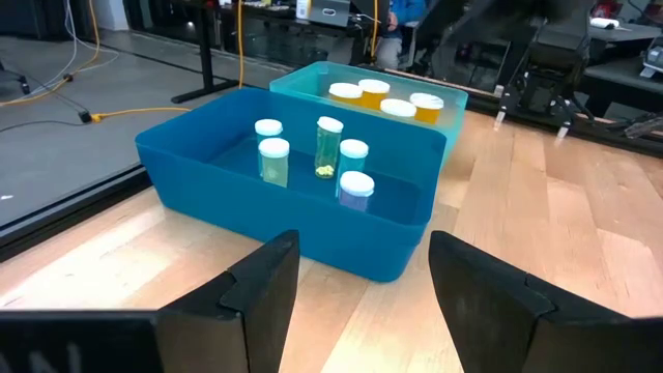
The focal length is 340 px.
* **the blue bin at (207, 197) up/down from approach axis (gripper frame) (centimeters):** down: 4.8
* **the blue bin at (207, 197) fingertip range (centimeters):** 21.3
